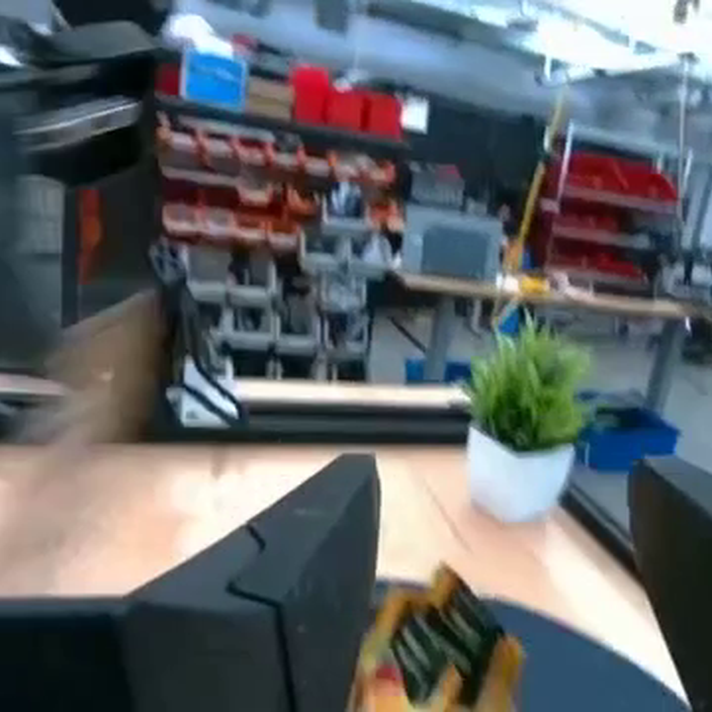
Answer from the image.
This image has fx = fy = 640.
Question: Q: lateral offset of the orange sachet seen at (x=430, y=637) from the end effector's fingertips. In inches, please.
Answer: left by 0.6 inches

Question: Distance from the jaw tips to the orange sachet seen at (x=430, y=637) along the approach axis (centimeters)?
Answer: 12.3 centimeters

